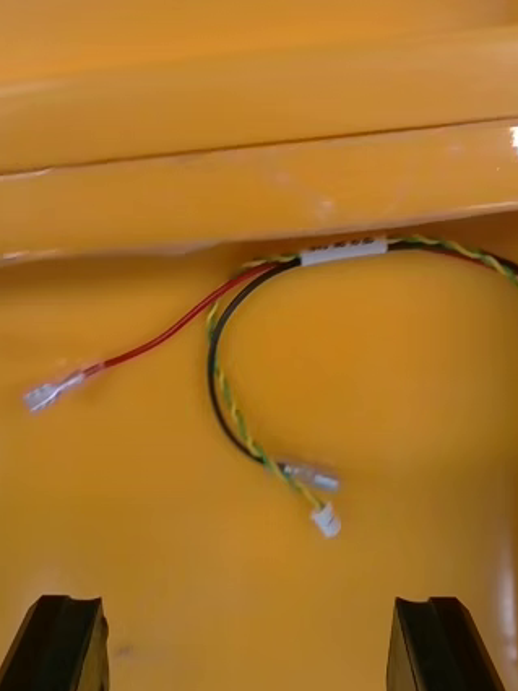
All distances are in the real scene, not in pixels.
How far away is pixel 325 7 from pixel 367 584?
0.167 metres

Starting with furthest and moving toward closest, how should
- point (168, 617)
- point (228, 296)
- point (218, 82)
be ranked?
point (168, 617), point (228, 296), point (218, 82)

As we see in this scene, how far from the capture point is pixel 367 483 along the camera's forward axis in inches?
7.61

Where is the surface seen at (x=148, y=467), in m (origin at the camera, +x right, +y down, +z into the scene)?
(-0.032, 0.035, 0.190)

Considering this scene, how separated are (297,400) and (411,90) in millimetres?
95

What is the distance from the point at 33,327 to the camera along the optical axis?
17.9 centimetres

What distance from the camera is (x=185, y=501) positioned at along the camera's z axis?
19.3 centimetres

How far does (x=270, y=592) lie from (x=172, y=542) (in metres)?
0.034

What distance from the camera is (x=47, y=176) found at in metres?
0.122

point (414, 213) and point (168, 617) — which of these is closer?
point (414, 213)

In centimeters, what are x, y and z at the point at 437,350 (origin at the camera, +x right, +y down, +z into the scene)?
(5.1, 0.1, 18.4)

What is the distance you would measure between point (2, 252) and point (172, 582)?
118 mm

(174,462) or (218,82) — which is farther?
(174,462)

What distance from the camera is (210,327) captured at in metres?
0.181

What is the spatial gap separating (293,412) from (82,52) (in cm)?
11.4

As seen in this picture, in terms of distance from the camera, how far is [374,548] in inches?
7.81

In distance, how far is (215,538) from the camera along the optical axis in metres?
0.196

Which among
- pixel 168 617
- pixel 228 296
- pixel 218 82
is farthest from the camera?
pixel 168 617

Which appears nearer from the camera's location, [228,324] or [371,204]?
[371,204]

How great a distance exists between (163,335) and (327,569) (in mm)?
87

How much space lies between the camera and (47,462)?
18.9cm

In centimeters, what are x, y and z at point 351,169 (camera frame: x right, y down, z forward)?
(1.8, -3.4, 12.2)

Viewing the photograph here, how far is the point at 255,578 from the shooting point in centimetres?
19.9
